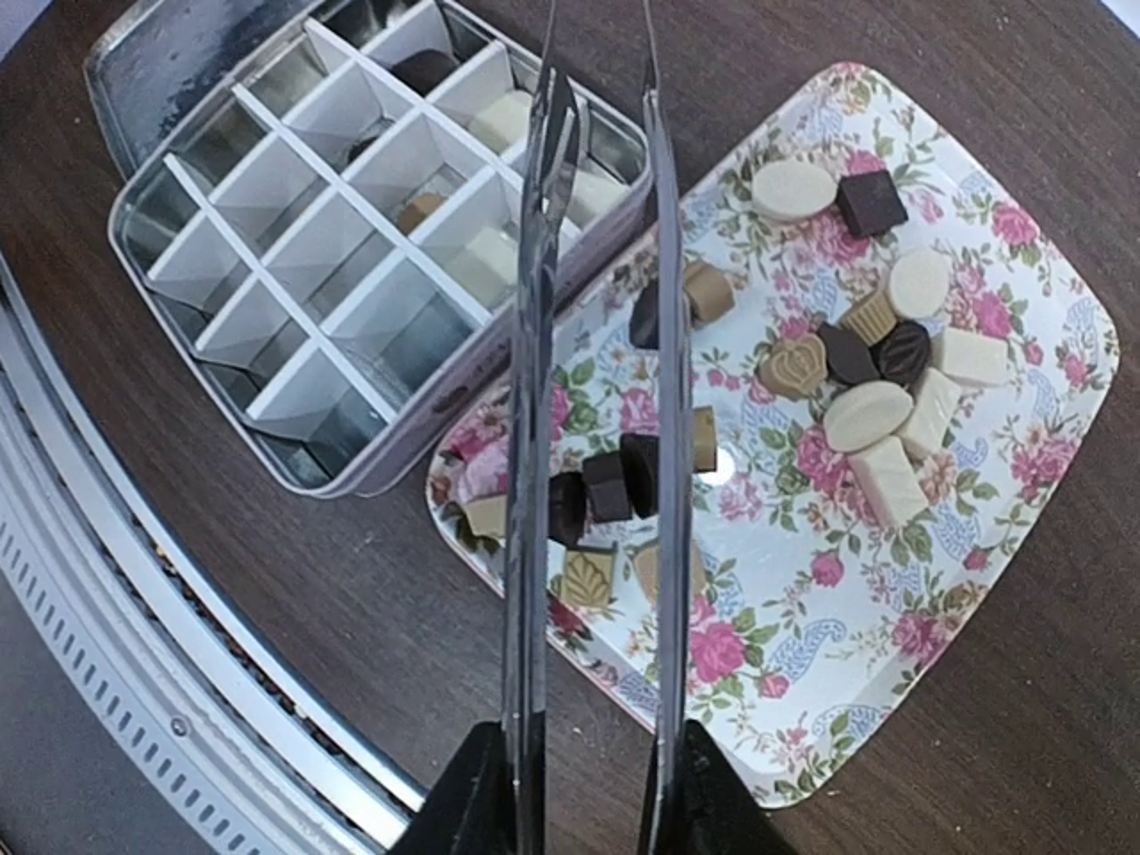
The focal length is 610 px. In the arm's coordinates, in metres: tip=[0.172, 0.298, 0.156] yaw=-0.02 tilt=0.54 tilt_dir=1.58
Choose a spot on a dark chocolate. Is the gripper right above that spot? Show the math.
Dark chocolate: pixel (848, 355)
Going straight down, the gripper lands at: (594, 610)
Offset right in the image ≈ 0.105 m
Offset up in the image ≈ 0.095 m
Image right, in the arm's axes = (cos(yaw), sin(yaw)) = (cos(-0.02), sin(-0.02)) = (1.000, -0.020)
Image up, in the arm's axes = (-sin(yaw), cos(yaw)) = (0.020, 1.000)
Move = offset right × image right + offset up × image up = 0.105 × (1.000, -0.020) + 0.095 × (0.020, 1.000) = (0.107, 0.093) m
Target = tip + move = (0.172, 0.298) + (0.107, 0.093) = (0.279, 0.391) m
Length of the move = √(0.107² + 0.093²) = 0.142 m
Lined up (within 0.02 m)? 0.142 ≥ 0.02, so no
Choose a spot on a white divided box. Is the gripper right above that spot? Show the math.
White divided box: pixel (314, 236)
Going straight down, the gripper lands at: (594, 610)
Offset right in the image ≈ -0.108 m
Offset up in the image ≈ 0.145 m
Image right, in the arm's axes = (cos(yaw), sin(yaw)) = (cos(-0.02), sin(-0.02)) = (1.000, -0.020)
Image up, in the arm's axes = (-sin(yaw), cos(yaw)) = (0.020, 1.000)
Move = offset right × image right + offset up × image up = -0.108 × (1.000, -0.020) + 0.145 × (0.020, 1.000) = (-0.105, 0.147) m
Target = tip + move = (0.172, 0.298) + (-0.105, 0.147) = (0.067, 0.445) m
Length of the move = √((-0.105)² + 0.147²) = 0.181 m
Lined up (within 0.02 m)? 0.181 ≥ 0.02, so no
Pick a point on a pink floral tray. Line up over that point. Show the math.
Pink floral tray: pixel (825, 613)
Going straight down, the gripper lands at: (594, 610)
Offset right in the image ≈ 0.096 m
Offset up in the image ≈ -0.011 m
Image right, in the arm's axes = (cos(yaw), sin(yaw)) = (cos(-0.02), sin(-0.02)) = (1.000, -0.020)
Image up, in the arm's axes = (-sin(yaw), cos(yaw)) = (0.020, 1.000)
Move = offset right × image right + offset up × image up = 0.096 × (1.000, -0.020) + (-0.011) × (0.020, 1.000) = (0.096, -0.013) m
Target = tip + move = (0.172, 0.298) + (0.096, -0.013) = (0.268, 0.285) m
Length of the move = √(0.096² + (-0.013)²) = 0.097 m
Already lined up (within 0.02 m)? 0.097 ≥ 0.02, so no
